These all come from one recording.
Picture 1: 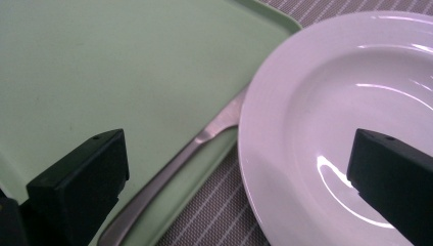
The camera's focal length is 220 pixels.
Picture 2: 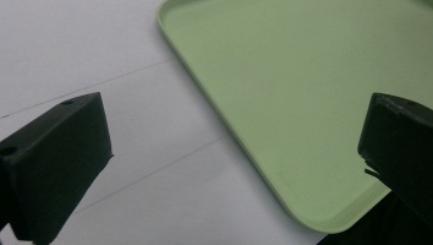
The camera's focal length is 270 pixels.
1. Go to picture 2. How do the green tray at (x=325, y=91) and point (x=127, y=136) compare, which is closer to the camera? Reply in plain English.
Point (x=127, y=136) is closer.
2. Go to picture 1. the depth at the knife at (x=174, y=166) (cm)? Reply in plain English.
17.7 cm, roughly.
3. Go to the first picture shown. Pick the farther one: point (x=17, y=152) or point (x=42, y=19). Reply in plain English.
Point (x=42, y=19) sits farther back.
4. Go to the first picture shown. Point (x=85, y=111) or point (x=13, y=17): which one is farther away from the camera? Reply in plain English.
That would be point (x=13, y=17).
